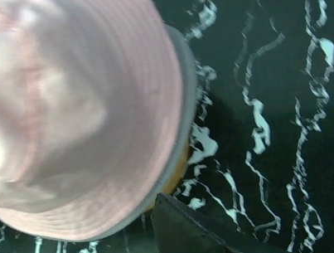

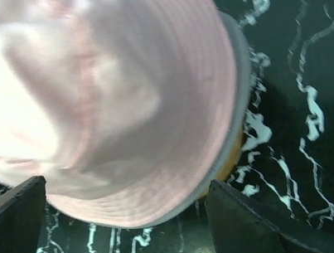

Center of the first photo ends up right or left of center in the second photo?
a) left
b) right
b)

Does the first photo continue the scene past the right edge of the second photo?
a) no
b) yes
b)

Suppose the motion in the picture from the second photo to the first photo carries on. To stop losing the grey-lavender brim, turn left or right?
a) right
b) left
b)

